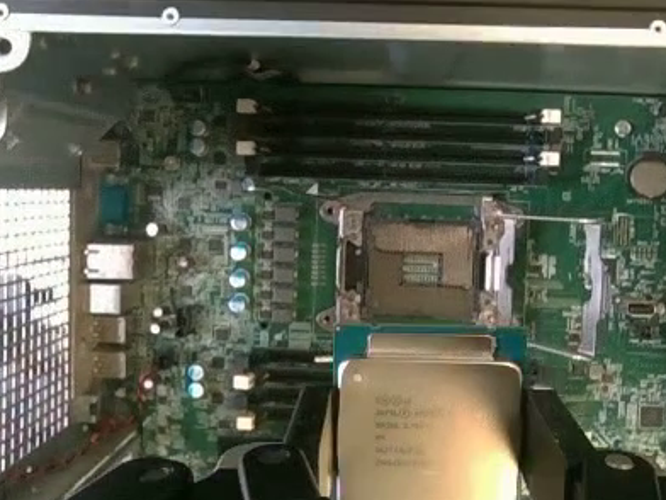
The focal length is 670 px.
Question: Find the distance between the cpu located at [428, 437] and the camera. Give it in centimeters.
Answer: 14.0 cm

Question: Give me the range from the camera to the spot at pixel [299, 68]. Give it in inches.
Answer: 13.0 in

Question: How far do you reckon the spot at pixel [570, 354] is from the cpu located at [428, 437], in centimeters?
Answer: 22.6 cm

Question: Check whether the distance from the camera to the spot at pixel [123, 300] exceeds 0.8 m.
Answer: no

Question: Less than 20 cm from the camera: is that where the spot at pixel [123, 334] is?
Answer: no

